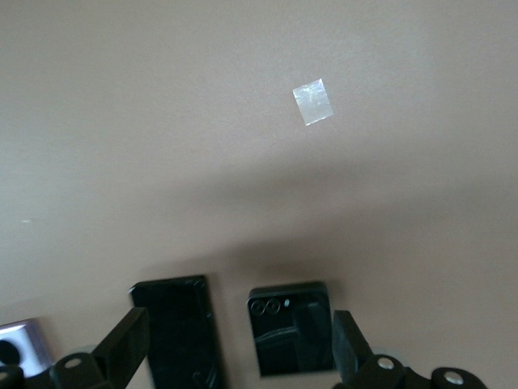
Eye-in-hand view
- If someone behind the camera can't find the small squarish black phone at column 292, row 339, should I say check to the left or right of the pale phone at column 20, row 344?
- Right.
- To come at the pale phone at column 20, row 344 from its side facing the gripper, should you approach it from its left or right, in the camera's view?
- Right.
